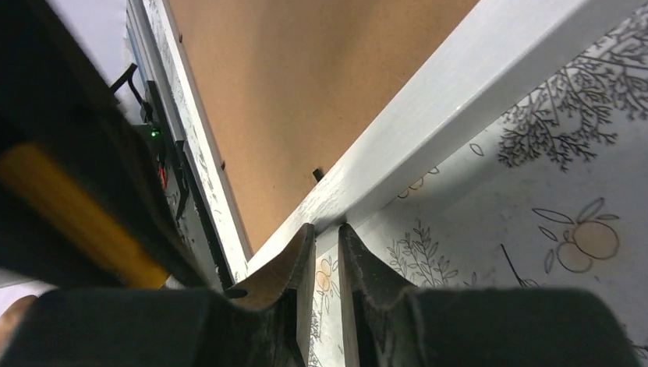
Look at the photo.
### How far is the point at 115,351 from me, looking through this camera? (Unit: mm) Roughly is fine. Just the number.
30

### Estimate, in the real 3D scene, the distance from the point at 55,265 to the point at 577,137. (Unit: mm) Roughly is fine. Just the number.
151

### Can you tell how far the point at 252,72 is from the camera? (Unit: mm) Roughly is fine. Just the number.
203

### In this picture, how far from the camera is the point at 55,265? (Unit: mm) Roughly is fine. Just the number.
99

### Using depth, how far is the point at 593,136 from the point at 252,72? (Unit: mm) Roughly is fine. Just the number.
172

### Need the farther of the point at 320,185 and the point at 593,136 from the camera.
point at 320,185

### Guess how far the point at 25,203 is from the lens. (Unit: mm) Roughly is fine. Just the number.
102

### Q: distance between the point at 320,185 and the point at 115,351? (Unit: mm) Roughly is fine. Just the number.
109

